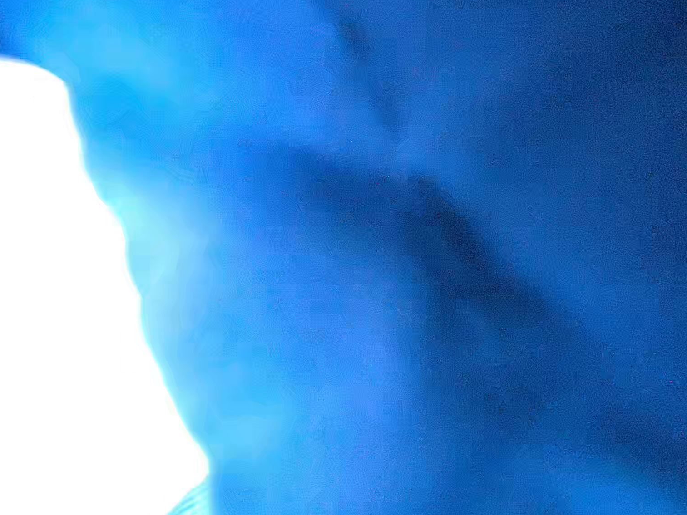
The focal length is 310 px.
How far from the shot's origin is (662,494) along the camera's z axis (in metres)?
0.12

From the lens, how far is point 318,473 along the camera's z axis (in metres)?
0.12

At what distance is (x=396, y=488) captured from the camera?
0.11 meters

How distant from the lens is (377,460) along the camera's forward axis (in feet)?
0.23

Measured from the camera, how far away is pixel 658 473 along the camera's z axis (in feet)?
0.39

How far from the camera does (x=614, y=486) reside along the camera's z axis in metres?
0.12

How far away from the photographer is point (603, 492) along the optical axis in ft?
0.37

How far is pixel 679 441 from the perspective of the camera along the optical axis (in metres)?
0.11
